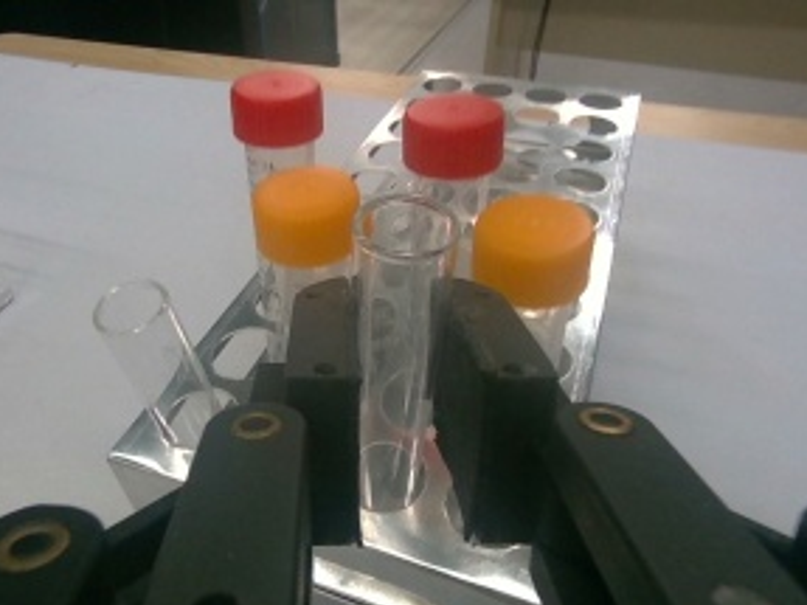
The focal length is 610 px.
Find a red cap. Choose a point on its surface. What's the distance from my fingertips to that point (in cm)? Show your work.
Where the fingertips would meet: at (399, 373), depth ~ 11.2 cm
Red cap: at (274, 94), depth ~ 13.5 cm
Forward = object depth - fingertip depth = 13.5 - 11.2 = 2.3 cm
Right of the fingertips ~ -2.6 cm
Down from the fingertips ~ -6.0 cm
Distance = sqrt(forward**2 + right**2 + down**2) = sqrt(2.3**2 + (-2.6)**2 + (-6.0)**2) = 6.9 cm
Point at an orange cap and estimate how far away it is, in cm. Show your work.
Position in the image: (535, 232)
Opposite edges: (473, 250), (591, 250)
Span in the image = 591 - 473 = 118 px
True span ~ 2.0 cm
Depth = focal length * true span / span in the image = 610 * 2.0 / 118 = 10.3 cm
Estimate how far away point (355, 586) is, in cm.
14.0
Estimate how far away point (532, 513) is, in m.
0.083
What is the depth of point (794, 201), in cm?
34.0
